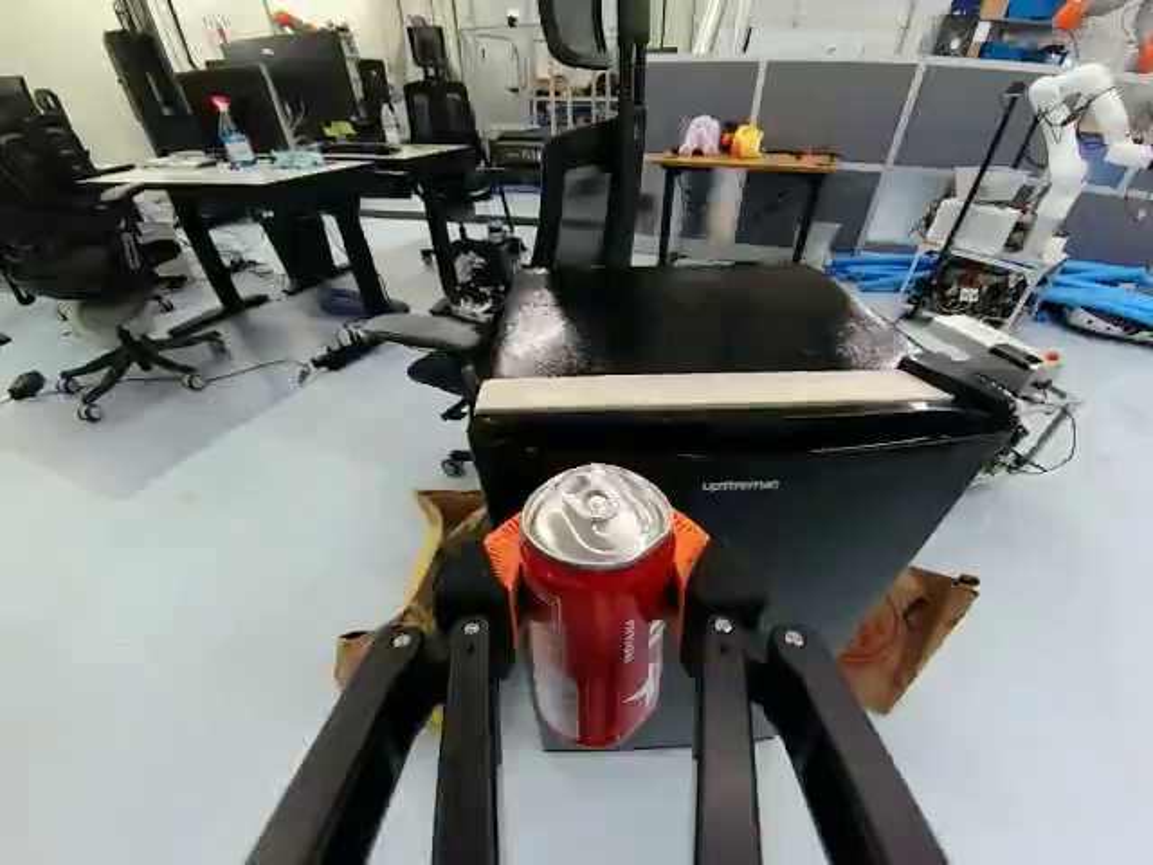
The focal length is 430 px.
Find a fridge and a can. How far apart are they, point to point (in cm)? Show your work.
Fridge: at (766, 559), depth ≈ 45.5 cm
Can: at (593, 647), depth ≈ 15.1 cm
Gap across the image ≈ 18.6 cm
Depth gap = 45.5 − 15.1 = 30.4 cm
Distance = √(gap across the image² + depth gap²) = √(18.6² + 30.4²) = 35.6 cm
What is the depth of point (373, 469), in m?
1.496
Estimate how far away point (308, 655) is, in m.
1.005
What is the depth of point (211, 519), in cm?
132.3
